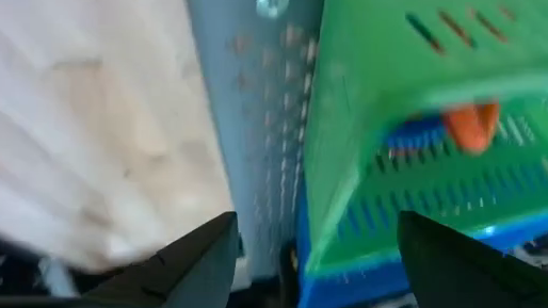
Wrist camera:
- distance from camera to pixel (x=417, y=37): 6.4 cm
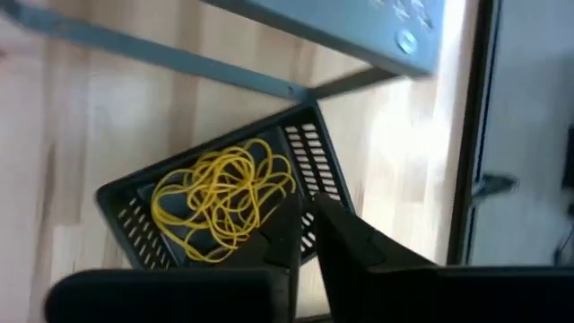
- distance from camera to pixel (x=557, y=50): 42.3 cm
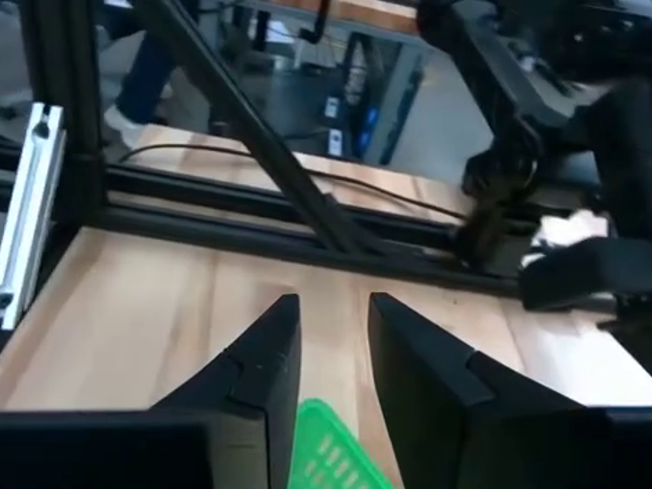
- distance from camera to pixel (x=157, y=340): 30.4 cm
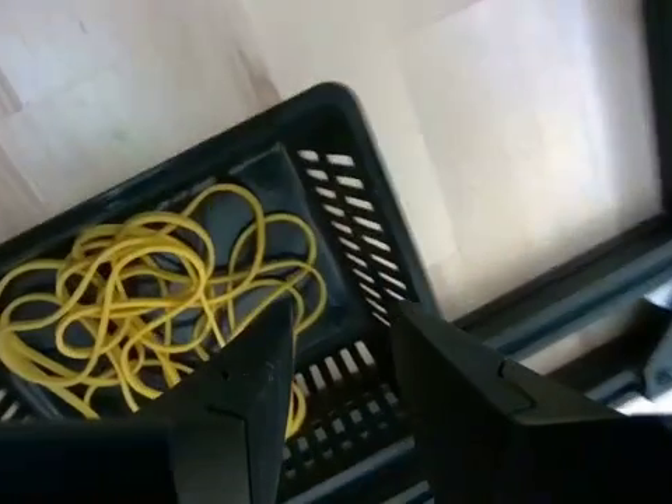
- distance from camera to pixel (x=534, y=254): 21.1 cm
